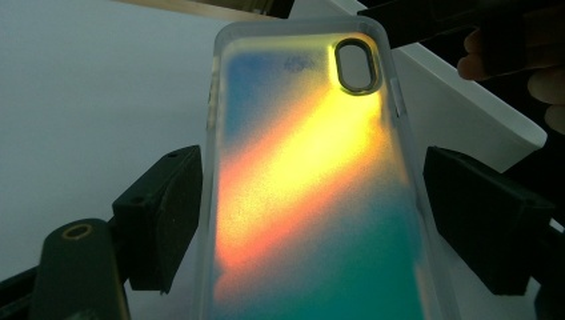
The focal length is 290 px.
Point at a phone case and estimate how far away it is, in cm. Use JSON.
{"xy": [315, 226], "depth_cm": 7.8}
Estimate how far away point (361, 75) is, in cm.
10.2
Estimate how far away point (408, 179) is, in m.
0.082
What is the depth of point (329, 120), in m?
0.094
